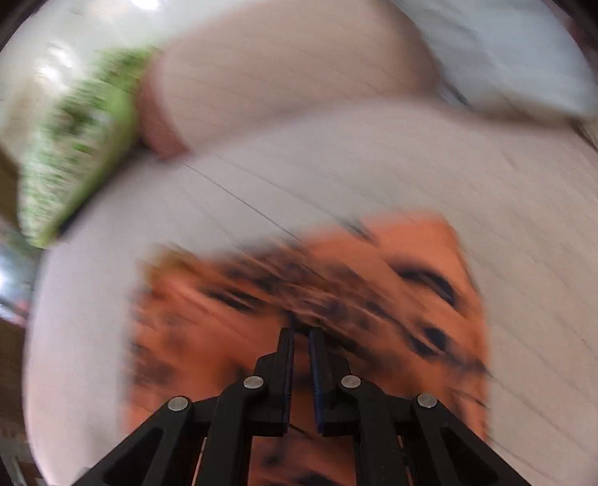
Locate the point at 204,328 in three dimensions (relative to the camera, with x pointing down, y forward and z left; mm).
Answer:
(49, 131, 55)

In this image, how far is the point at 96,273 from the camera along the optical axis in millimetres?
287

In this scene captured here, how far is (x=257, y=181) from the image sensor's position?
25.9 cm

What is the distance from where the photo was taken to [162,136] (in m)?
0.370

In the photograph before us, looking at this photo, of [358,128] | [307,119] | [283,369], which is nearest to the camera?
[283,369]

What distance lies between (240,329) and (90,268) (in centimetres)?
35.9

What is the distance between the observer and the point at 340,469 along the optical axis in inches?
2.72

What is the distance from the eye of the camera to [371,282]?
0.123m

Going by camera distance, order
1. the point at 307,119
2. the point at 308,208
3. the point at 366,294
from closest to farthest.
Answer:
the point at 366,294 → the point at 308,208 → the point at 307,119

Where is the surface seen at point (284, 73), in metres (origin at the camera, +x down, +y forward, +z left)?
(-0.251, 0.303, 0.020)

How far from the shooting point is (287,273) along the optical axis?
0.479ft

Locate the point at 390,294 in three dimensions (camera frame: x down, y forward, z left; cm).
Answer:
(2.5, 11.4, -4.5)

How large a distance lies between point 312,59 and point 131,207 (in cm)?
36.2

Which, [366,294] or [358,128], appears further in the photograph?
[358,128]

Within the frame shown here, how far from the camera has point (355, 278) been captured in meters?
0.128

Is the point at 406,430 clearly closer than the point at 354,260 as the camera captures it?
Yes

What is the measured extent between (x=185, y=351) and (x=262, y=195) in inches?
6.48

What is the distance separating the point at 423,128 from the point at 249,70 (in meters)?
0.255

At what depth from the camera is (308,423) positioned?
0.284ft

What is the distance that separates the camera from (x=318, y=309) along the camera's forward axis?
0.125 metres

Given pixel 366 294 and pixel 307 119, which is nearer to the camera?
pixel 366 294

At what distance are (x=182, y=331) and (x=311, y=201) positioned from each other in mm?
149

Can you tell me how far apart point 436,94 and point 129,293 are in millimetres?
485
